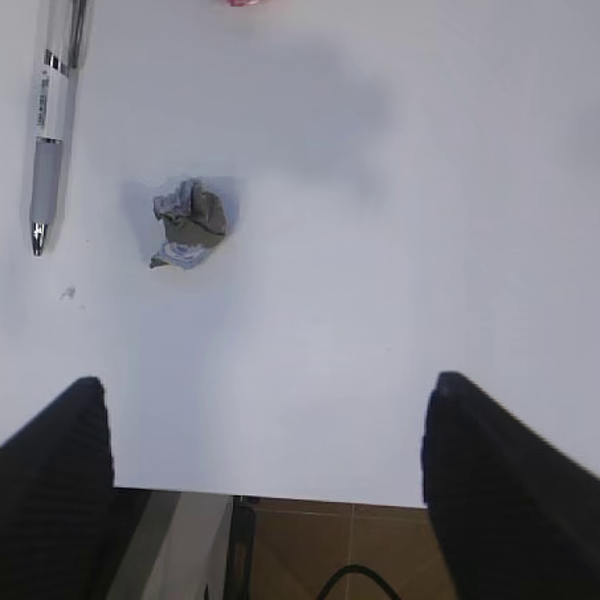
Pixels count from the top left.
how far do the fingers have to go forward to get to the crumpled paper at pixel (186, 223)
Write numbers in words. seventeen centimetres
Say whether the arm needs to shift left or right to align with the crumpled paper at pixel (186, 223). left
